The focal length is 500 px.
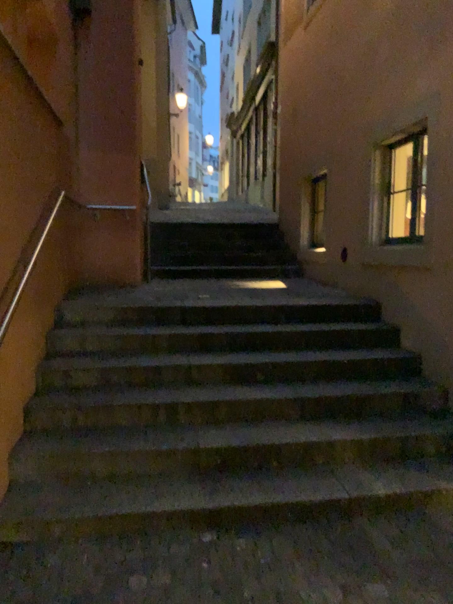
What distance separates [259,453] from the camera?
2.90 m

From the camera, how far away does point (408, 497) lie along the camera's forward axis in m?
2.73

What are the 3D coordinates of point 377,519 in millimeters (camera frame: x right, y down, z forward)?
(793, 1167, 2629)

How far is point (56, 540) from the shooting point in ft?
7.76

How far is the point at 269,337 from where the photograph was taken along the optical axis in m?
3.95

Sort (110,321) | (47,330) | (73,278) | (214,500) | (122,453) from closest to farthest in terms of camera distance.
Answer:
(214,500) < (122,453) < (47,330) < (110,321) < (73,278)

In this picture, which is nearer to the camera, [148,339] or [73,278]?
[148,339]

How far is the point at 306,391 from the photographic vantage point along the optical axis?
3355 mm

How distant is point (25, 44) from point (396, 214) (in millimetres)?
3298

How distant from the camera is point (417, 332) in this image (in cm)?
384

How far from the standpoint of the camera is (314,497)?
263 centimetres

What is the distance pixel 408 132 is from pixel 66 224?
9.45 feet

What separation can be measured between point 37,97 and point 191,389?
2233 millimetres

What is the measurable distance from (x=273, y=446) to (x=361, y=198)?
2.86m

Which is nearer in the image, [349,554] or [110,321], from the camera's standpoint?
[349,554]

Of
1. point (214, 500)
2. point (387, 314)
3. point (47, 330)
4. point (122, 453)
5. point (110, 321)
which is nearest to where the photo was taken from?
point (214, 500)

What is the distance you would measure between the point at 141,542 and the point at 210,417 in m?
0.97

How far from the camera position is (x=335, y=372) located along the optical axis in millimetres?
3693

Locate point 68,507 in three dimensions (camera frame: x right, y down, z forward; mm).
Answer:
(-774, 1044, 2484)

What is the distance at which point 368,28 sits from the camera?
458 cm

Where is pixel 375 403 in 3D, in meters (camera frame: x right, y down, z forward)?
(1.01, 0.73, 3.41)

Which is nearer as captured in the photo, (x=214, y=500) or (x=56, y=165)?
(x=214, y=500)

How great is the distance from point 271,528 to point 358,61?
13.7 ft
